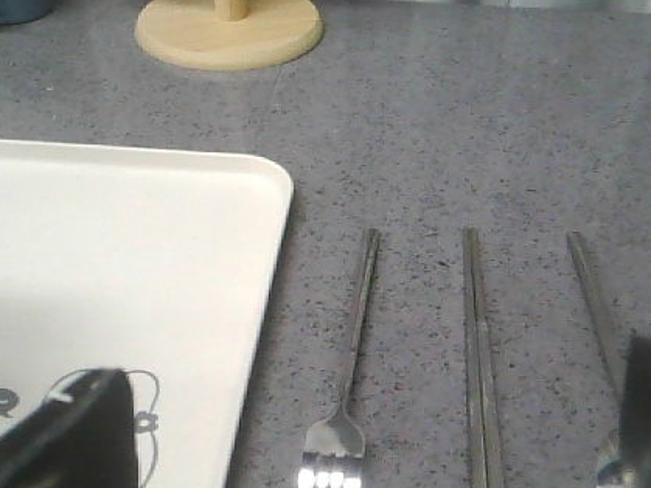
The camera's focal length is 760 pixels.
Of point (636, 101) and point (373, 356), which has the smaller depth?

Point (373, 356)

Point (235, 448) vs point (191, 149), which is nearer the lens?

Point (235, 448)

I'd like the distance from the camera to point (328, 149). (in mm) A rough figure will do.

494 millimeters

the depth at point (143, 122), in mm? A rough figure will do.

518 millimeters

